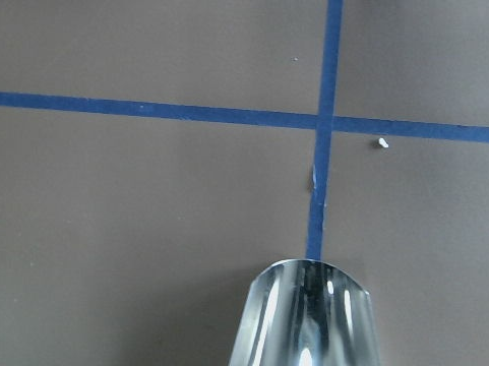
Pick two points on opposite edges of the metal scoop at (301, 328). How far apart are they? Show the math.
Real size ≈ 8.1 cm
Endpoints: (239, 328), (373, 328)
Size in pixels = 373 - 239 = 134 px
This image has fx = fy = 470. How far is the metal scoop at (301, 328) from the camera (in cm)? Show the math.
Depth = focal length × real size / size in pixels = 470 × 8.1 / 134 = 28.4 cm
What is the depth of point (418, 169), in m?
0.303
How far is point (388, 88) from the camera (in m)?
0.309
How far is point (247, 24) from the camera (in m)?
0.319
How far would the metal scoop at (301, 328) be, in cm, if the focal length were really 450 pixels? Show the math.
Depth = focal length × real size / size in pixels = 450 × 8.1 / 134 = 27.2 cm
